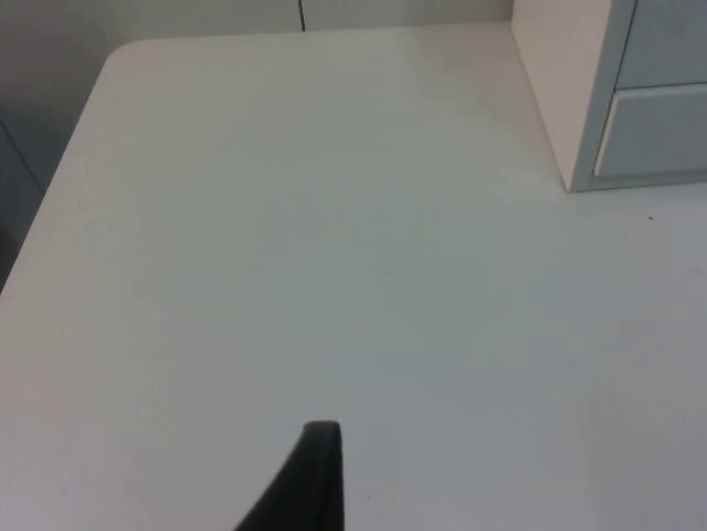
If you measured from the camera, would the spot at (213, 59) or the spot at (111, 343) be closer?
spot at (111, 343)
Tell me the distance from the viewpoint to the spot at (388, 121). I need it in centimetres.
63
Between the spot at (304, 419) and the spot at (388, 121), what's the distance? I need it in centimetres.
32
